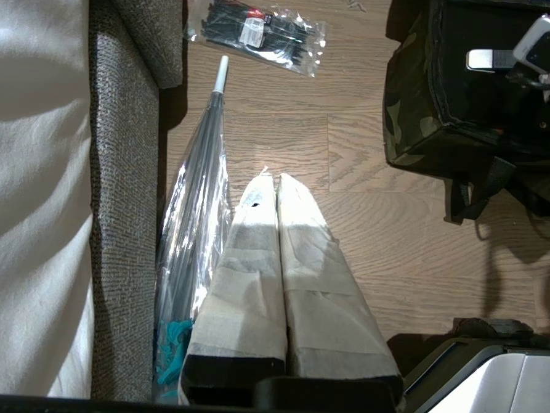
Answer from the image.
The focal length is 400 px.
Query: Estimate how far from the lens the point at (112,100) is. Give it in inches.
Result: 13.5 inches
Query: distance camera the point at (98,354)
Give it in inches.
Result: 12.3 inches
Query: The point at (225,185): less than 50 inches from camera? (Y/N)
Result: Y
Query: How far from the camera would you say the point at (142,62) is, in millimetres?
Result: 441 millimetres
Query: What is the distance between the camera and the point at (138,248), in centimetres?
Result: 42.1 centimetres
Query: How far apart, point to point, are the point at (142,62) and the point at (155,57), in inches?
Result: 0.6 inches
